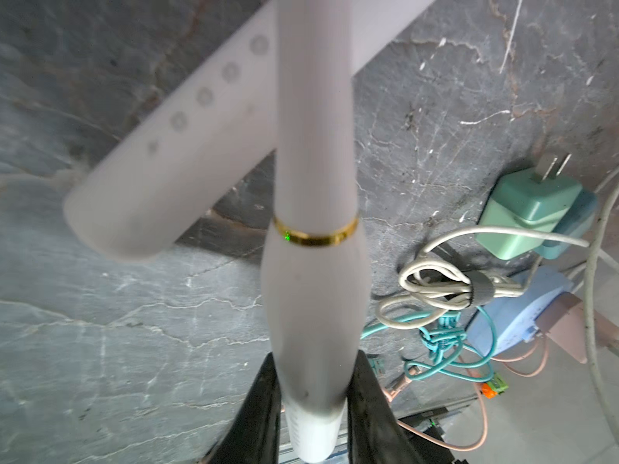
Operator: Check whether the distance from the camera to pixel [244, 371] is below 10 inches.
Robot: Yep.
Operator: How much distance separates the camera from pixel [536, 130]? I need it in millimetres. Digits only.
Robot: 142
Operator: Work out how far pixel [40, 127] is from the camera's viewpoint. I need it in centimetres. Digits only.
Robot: 6.3
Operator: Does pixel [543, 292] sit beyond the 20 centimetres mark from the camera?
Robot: Yep.
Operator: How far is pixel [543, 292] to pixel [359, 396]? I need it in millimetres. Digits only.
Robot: 256
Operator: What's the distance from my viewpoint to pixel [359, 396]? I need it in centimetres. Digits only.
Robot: 8.0
